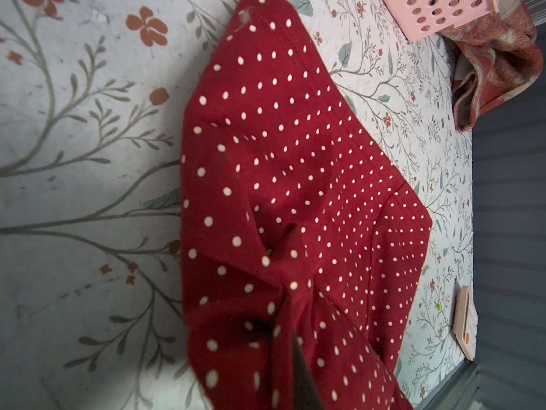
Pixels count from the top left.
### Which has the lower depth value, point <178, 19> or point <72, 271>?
point <72, 271>

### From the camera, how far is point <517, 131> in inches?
20.7

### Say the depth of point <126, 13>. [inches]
3.8

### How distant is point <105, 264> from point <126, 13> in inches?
3.9

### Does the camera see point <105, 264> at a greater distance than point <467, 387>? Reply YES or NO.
NO

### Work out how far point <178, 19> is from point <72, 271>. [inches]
4.6

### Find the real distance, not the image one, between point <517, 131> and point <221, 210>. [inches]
28.5

